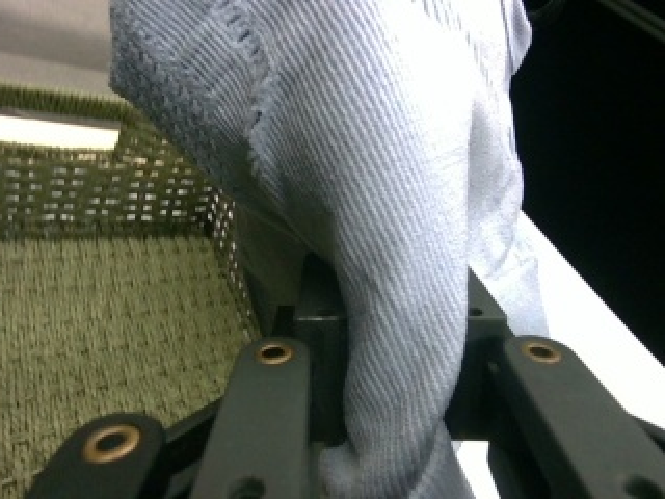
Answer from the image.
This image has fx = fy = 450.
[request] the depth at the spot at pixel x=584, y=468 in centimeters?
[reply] 4.9 cm.
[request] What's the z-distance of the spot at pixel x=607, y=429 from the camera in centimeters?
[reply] 5.5 cm.
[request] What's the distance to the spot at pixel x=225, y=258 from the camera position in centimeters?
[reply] 39.5 cm.
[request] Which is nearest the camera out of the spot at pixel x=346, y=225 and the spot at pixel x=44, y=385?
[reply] The spot at pixel x=346, y=225.
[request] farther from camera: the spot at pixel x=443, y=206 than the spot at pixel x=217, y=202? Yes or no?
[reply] No.
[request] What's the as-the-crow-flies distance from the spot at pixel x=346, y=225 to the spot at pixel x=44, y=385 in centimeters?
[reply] 28.0 cm.
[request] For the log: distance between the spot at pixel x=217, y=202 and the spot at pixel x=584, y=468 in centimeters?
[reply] 37.7 cm.
